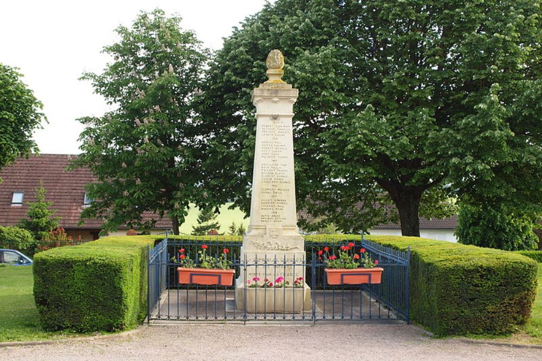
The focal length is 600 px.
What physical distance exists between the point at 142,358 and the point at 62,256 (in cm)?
217

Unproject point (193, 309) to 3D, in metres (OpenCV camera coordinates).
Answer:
(-1.51, 2.53, 11.63)

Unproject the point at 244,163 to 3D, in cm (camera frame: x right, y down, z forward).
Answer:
(-87, -54, 1923)

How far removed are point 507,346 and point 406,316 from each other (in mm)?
2079

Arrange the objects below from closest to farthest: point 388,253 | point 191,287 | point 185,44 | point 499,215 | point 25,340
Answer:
point 25,340
point 388,253
point 191,287
point 185,44
point 499,215

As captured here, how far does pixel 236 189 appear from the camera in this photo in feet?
69.4

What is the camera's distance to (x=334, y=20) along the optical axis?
2061 centimetres

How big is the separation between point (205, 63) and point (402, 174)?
29.5 ft

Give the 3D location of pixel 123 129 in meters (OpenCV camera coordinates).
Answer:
(-5.24, -1.81, 21.22)

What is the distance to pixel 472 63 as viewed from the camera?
61.7 feet

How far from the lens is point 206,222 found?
127ft

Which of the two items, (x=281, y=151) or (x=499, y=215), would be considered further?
(x=499, y=215)

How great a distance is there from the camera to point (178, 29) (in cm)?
2314

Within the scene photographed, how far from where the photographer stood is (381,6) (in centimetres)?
1955

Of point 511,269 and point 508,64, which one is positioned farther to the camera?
point 508,64

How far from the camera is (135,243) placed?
12.1 m

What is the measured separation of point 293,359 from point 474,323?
9.77 feet

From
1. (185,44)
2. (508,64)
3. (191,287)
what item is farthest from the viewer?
(185,44)

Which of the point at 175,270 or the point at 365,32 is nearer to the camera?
the point at 175,270

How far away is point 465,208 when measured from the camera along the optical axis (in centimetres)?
2955

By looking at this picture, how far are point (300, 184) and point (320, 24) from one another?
18.9 ft

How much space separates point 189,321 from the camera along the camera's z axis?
10.3m

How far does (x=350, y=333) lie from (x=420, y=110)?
446 inches
